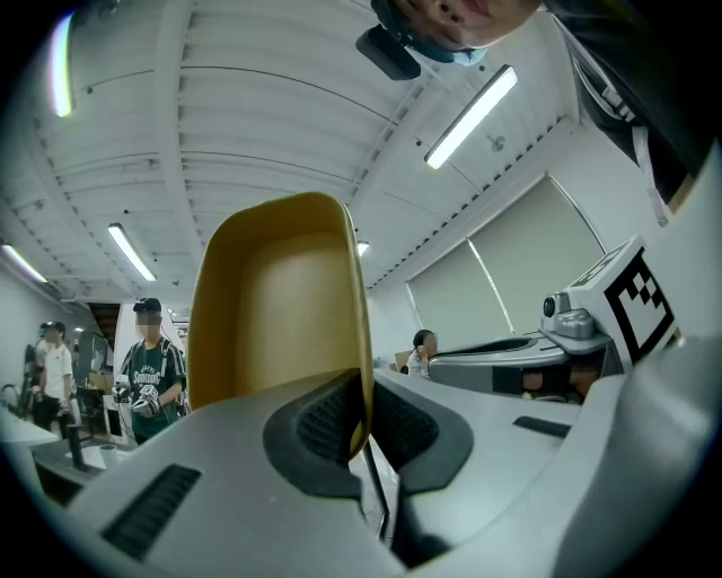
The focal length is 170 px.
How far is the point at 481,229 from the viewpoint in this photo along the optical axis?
9.223ft

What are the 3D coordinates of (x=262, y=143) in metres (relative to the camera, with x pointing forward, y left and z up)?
(1.228, 0.958, 1.403)

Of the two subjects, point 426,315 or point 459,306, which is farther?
point 426,315

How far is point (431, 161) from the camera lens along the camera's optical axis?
144.7 cm

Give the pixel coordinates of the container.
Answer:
(278, 304)

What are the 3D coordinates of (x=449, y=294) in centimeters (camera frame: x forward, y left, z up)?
(350.1, -195.6, -14.1)

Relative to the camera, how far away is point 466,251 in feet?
10.250

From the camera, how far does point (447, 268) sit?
137.98 inches

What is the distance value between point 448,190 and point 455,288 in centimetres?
200.0

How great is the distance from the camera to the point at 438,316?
3.752 metres

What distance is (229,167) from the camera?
50.96 inches

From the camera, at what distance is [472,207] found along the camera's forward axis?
2715 mm

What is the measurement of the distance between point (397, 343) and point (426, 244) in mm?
2791

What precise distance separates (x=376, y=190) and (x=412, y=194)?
689 millimetres

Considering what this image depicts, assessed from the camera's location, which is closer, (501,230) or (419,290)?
(501,230)

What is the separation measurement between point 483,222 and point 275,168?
3.396 metres

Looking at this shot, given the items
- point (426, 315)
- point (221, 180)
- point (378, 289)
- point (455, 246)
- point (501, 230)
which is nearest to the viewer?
point (221, 180)

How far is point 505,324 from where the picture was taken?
257.3 cm
